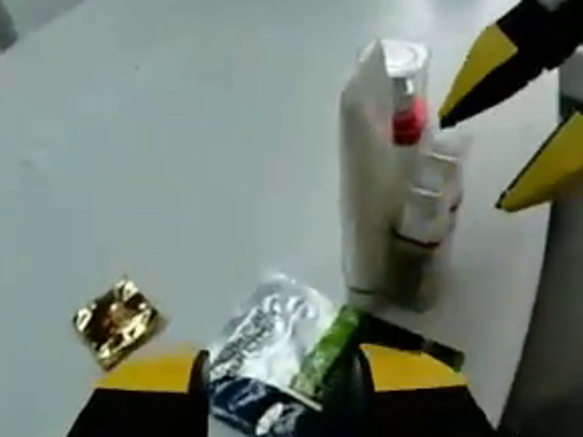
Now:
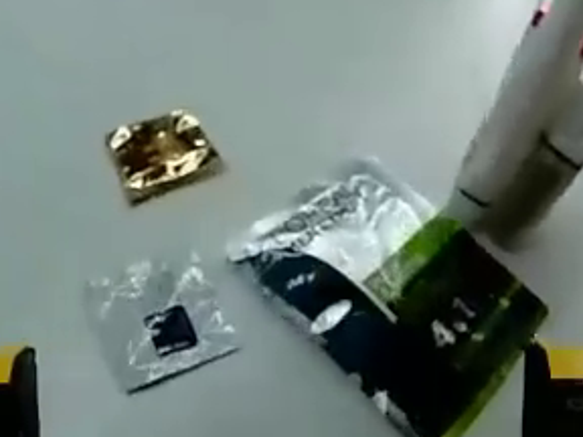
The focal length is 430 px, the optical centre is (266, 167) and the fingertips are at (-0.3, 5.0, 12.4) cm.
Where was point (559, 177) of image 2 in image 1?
[424, 256]
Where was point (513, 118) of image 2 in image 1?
[353, 222]
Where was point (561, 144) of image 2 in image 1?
[411, 231]
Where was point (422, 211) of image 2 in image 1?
[327, 310]
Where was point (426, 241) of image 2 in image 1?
[335, 335]
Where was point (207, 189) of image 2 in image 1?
[156, 343]
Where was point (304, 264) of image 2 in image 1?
[240, 385]
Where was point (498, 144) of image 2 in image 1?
[354, 246]
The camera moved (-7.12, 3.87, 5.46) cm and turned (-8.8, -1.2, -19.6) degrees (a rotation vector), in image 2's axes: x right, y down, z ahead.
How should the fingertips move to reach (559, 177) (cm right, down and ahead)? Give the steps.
Match in image 1: (424, 256)
Lens distortion: too large to triangulate
Depth by eye ≈ 18.0 cm
Right of the camera ≈ 14.8 cm
Down from the camera ≈ 0.5 cm
Offset = (right, down, depth) - fingertips = (14.8, 0.5, 18.0) - (-0.3, 5.0, 12.4) = (15.1, -4.5, 5.6) cm
Between the fingers? no
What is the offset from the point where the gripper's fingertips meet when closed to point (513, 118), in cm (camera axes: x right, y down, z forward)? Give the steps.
Match in image 1: (353, 222)
Lens distortion: too large to triangulate
Depth by eye ≈ 17.5 cm
Right of the camera ≈ 11.5 cm
Down from the camera ≈ -2.3 cm
Offset = (right, down, depth) - fingertips = (11.5, -2.3, 17.5) - (-0.3, 5.0, 12.4) = (11.8, -7.3, 5.1) cm
Between the fingers? no
